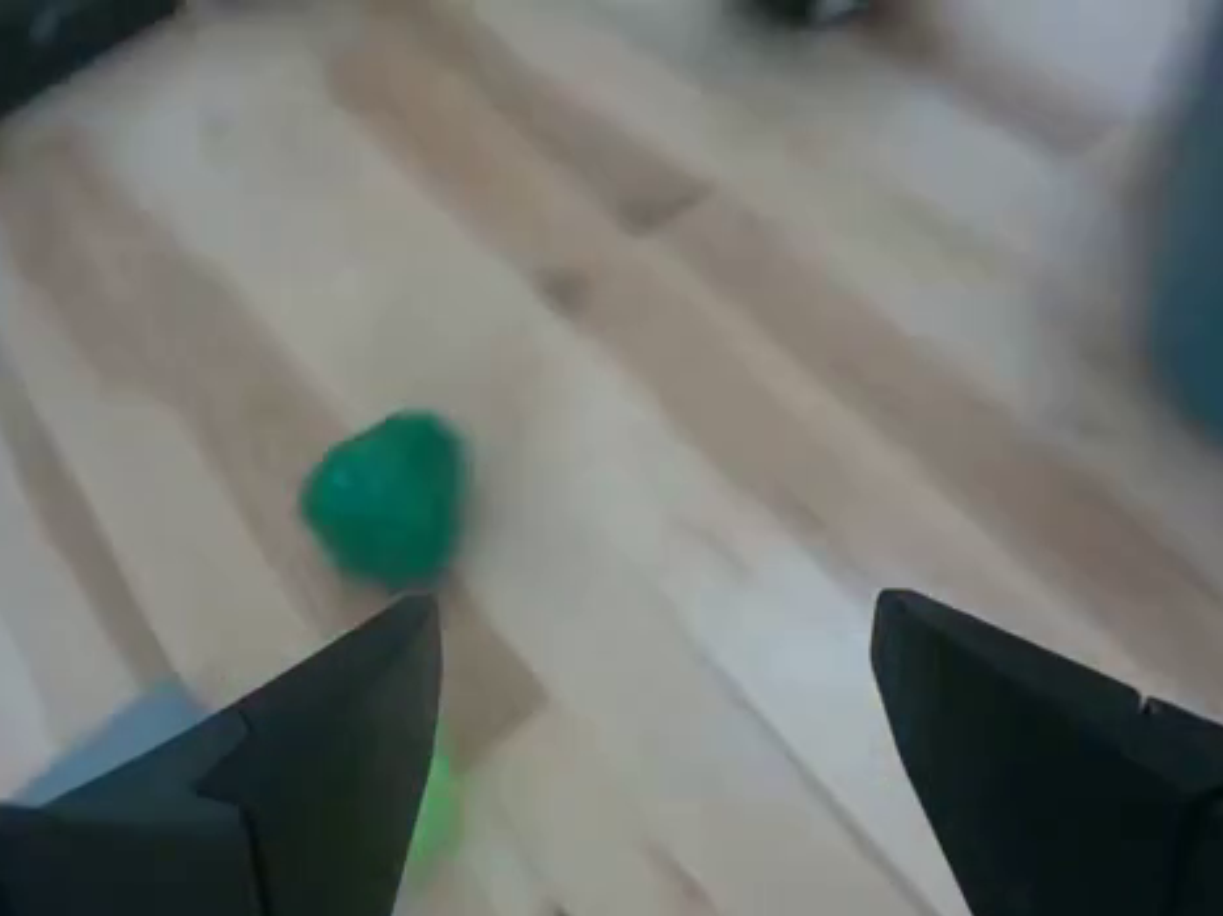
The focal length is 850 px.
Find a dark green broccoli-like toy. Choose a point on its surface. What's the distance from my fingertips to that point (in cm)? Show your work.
Where the fingertips would meet: pixel (659, 622), depth: about 10.9 cm
Dark green broccoli-like toy: pixel (384, 484), depth: about 24.9 cm
Forward = object depth - fingertip depth = 24.9 - 10.9 = 14.0 cm
Right of the fingertips: about -6.7 cm
Down from the fingertips: about -1.7 cm
Straight-line distance = sqrt(forward^2 + right^2 + down^2) = sqrt(14.0^2 + (-6.7)^2 + (-1.7)^2) = 15.6 cm
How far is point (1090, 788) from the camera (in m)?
0.067
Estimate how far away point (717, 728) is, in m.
0.245
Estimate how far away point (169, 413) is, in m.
0.326
